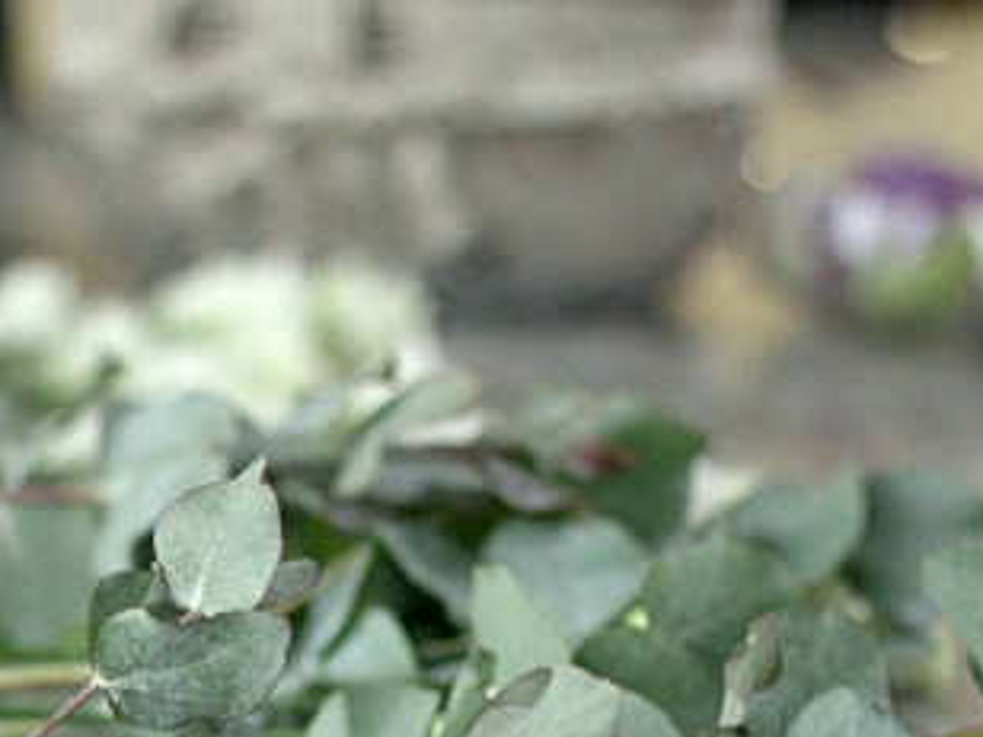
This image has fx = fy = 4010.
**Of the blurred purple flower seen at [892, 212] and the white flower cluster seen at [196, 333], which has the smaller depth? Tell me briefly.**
Closer: the white flower cluster

